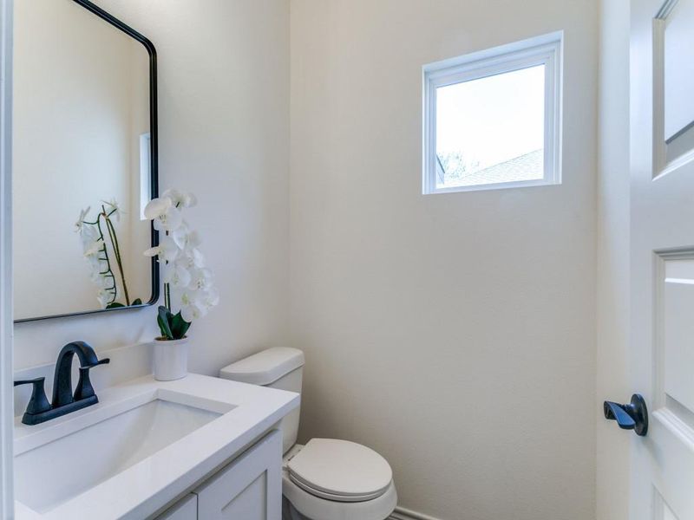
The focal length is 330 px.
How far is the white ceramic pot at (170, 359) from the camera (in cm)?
99.8
